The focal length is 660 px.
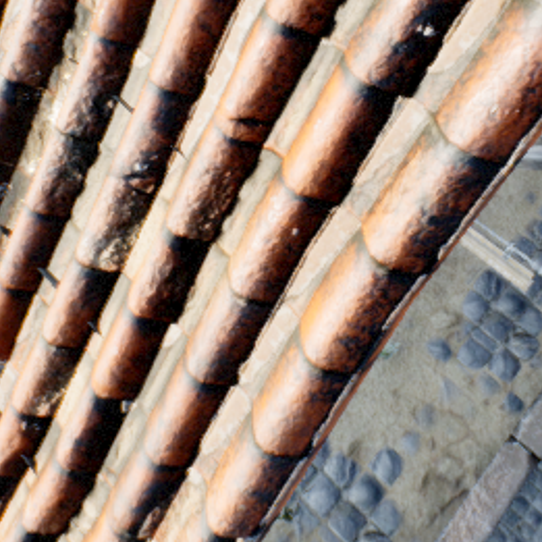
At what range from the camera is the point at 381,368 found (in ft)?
19.2

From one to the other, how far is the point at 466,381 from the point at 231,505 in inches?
188

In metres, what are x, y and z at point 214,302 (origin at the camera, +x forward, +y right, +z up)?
(1.26, -0.10, -0.05)

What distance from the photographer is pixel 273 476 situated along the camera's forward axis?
1.29 metres

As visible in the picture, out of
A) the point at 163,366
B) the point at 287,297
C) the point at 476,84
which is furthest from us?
the point at 163,366

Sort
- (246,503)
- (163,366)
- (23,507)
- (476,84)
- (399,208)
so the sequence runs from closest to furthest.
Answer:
(476,84), (399,208), (246,503), (163,366), (23,507)

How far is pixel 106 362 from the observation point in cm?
143

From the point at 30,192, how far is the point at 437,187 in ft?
3.05

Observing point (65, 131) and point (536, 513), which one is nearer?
point (65, 131)

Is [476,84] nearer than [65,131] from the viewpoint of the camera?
Yes

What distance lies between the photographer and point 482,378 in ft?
18.8

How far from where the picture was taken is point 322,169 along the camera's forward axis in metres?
1.06

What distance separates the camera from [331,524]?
5.49m

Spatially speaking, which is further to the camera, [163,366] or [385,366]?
[385,366]

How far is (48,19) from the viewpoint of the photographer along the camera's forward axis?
1337mm

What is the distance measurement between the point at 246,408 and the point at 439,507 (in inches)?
181

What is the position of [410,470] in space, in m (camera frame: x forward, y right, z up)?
(5.57, 1.11, -1.51)

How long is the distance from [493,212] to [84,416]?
543cm

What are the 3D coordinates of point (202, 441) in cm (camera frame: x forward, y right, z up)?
(140, -13, -32)

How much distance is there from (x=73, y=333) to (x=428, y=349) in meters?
4.71

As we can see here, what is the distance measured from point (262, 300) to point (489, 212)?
549cm

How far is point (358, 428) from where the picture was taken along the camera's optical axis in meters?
5.70

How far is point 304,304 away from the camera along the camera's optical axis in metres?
1.20
